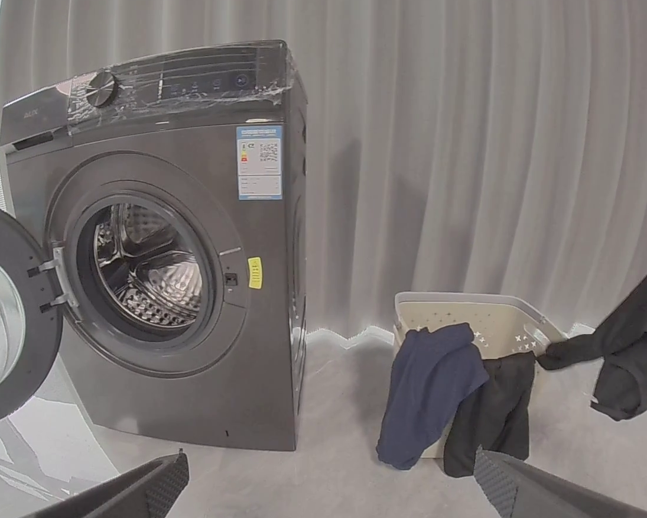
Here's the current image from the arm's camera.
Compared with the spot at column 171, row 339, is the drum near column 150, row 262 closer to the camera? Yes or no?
no
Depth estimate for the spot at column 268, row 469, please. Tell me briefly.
It's 61.4 centimetres away.
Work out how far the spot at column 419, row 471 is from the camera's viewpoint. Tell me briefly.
About 60.8 centimetres.
